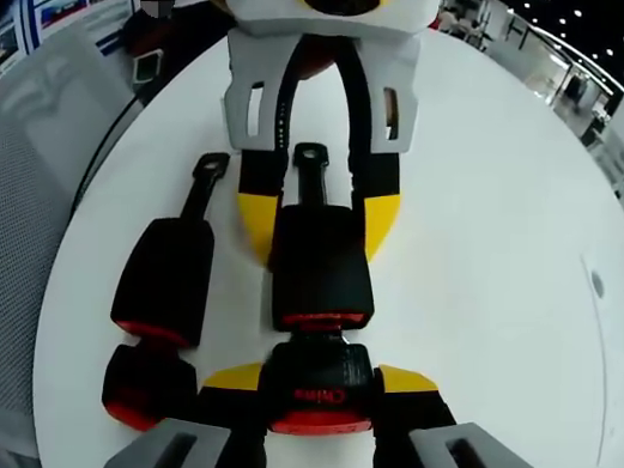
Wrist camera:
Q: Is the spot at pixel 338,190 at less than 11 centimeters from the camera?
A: Nope.
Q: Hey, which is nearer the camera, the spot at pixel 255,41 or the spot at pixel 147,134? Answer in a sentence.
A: The spot at pixel 255,41 is closer to the camera.
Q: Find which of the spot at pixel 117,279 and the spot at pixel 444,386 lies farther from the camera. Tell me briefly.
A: Looks like the spot at pixel 117,279.
